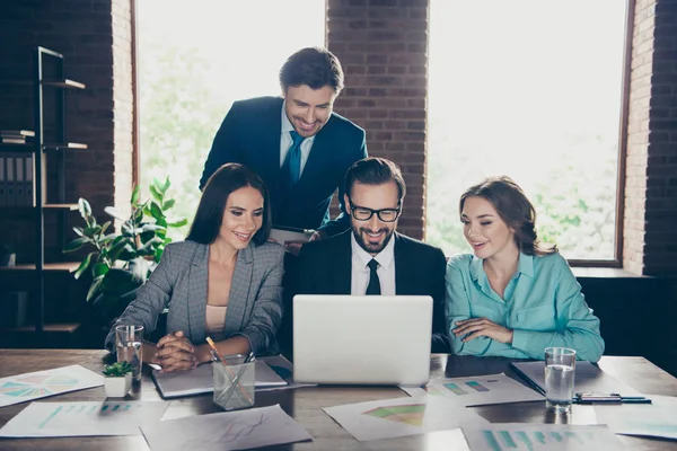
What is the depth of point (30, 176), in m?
3.96
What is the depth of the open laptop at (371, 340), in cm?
169.7
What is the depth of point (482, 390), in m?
1.73
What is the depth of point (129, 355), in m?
1.81
